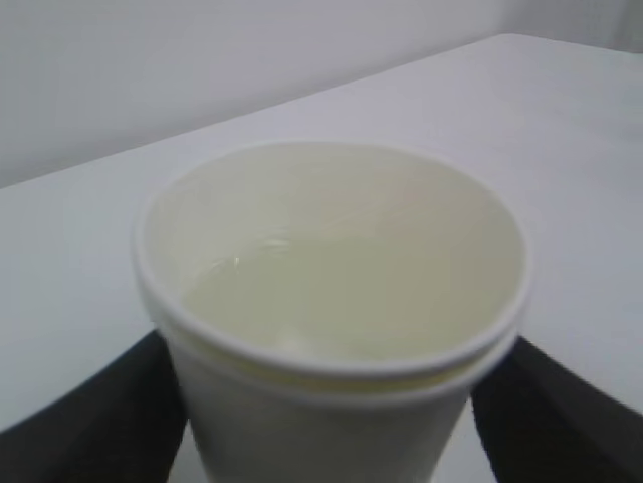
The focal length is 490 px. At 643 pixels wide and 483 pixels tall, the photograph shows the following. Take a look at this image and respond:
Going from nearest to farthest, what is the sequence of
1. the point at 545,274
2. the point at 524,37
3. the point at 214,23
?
1. the point at 545,274
2. the point at 214,23
3. the point at 524,37

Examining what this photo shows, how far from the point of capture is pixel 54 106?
293 millimetres

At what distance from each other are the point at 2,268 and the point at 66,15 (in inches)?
5.72

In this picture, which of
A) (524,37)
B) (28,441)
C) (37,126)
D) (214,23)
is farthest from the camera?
(524,37)

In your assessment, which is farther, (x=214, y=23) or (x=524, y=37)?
(x=524, y=37)

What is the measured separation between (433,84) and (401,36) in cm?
8.6

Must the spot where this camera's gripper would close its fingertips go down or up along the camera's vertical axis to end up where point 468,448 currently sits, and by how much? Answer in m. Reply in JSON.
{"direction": "down", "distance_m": 0.036}

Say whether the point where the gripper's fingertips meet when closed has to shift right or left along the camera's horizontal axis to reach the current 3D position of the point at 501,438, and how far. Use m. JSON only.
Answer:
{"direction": "right", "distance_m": 0.034}

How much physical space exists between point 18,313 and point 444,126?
30.5 cm

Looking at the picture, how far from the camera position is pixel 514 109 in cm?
42.2

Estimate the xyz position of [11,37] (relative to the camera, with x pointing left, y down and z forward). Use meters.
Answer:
(0.161, -0.097, 0.259)

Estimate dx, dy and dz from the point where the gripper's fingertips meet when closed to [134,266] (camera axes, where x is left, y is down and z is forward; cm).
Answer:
(8.6, -1.3, 10.1)

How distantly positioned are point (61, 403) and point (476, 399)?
0.279 ft

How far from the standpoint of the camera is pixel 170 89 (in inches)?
13.64

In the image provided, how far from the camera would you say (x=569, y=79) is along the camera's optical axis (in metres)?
0.502

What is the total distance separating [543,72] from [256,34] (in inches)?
12.40

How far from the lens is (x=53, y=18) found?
27.0 cm

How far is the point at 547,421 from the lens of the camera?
8.3 centimetres

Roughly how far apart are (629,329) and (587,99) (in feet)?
1.047

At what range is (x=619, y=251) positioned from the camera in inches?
9.66

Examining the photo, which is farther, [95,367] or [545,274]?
[545,274]

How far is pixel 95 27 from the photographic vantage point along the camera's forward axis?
0.289 m

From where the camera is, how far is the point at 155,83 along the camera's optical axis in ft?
1.100

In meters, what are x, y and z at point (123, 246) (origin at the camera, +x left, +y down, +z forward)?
(0.094, 0.010, 0.234)

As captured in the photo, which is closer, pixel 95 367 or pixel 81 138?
pixel 95 367

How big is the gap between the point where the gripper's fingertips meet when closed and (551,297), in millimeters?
133

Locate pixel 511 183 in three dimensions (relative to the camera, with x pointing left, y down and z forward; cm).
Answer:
(-11.6, -2.5, 30.4)
